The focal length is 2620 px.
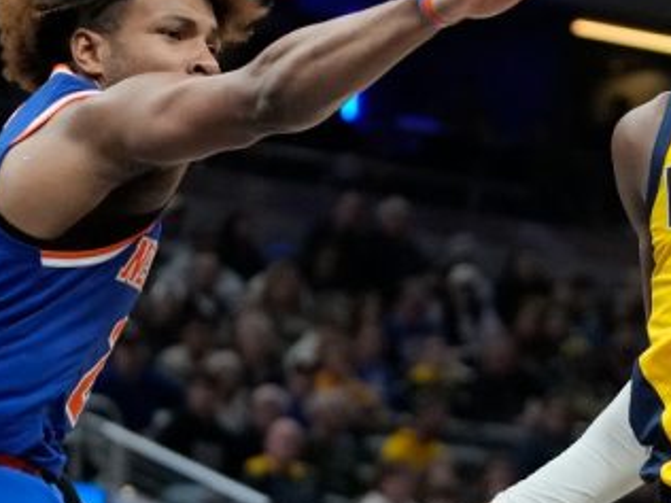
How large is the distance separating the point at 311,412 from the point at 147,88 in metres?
9.35

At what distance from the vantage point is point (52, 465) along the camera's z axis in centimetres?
534

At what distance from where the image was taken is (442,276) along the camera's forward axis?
1777cm

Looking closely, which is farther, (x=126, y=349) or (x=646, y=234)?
(x=126, y=349)

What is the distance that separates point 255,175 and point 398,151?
2249 mm

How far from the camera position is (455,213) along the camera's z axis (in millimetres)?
21429

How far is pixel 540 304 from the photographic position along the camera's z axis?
17.5 m

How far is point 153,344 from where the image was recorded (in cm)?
1449

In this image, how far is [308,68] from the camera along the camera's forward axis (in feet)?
15.3

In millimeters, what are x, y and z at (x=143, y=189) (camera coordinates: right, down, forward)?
(-371, -119, 5123)

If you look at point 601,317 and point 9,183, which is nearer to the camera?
point 9,183

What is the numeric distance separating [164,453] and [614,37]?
12324 millimetres

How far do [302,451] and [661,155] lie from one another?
8.32m

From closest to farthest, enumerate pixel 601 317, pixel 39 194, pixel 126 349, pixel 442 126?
pixel 39 194
pixel 126 349
pixel 601 317
pixel 442 126

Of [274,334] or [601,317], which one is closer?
[274,334]

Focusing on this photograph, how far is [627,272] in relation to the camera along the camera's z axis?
21806 millimetres

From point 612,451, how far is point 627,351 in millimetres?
11961

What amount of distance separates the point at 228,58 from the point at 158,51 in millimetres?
9177

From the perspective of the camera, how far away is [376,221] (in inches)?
702

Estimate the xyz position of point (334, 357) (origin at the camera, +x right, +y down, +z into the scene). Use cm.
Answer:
(-1, 61, 1508)

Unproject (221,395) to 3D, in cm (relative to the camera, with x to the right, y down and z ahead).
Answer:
(-60, 76, 1396)

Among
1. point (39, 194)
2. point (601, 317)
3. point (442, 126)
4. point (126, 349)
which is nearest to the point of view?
point (39, 194)

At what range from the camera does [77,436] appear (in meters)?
12.9
